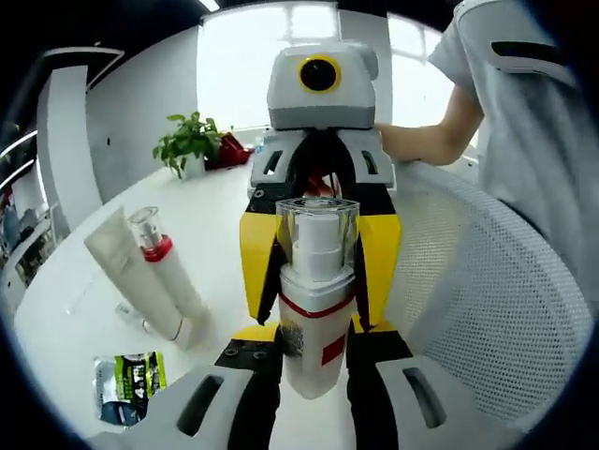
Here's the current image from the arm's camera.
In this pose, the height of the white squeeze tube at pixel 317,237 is 204 mm.
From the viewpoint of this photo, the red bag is 963 mm away.
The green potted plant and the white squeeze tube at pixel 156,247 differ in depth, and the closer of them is the white squeeze tube.
